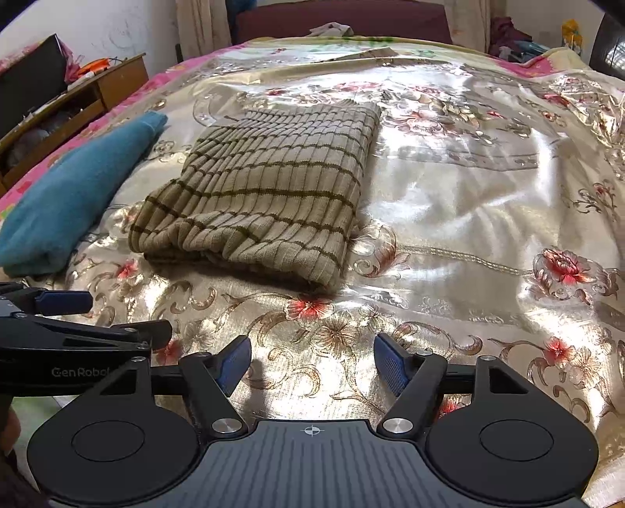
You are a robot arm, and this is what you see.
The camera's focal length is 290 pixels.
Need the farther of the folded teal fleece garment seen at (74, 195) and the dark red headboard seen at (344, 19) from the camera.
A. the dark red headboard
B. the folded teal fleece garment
A
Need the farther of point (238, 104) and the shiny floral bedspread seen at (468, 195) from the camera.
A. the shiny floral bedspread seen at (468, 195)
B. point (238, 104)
B
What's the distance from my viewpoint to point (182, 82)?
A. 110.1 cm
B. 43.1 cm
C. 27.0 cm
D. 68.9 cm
D
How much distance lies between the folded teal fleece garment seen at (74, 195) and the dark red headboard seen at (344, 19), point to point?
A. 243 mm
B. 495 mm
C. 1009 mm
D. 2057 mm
D
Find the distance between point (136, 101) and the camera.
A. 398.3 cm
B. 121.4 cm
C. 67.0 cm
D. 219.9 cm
C
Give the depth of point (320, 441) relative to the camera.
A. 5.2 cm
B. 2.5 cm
A
